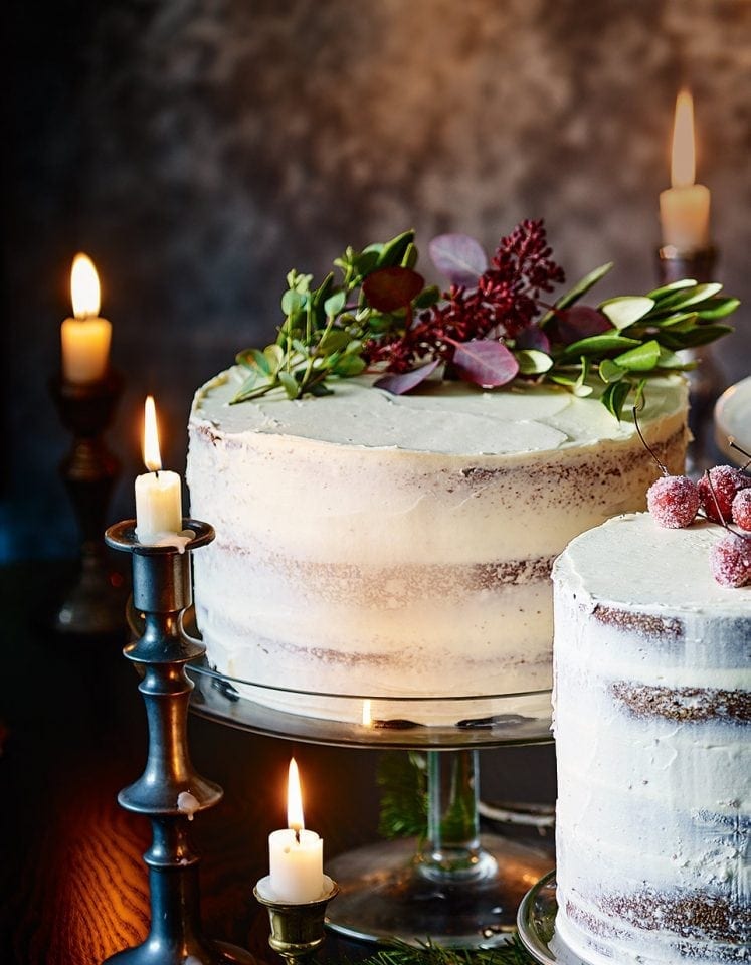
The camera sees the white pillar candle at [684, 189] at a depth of 1363 millimetres.
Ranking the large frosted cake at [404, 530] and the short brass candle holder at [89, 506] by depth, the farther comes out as the short brass candle holder.
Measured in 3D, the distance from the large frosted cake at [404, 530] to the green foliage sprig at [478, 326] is 126 millimetres.
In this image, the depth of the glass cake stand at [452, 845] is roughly 1195 millimetres.
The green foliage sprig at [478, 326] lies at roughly 1138 millimetres from the camera.
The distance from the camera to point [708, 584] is 937 millimetres.
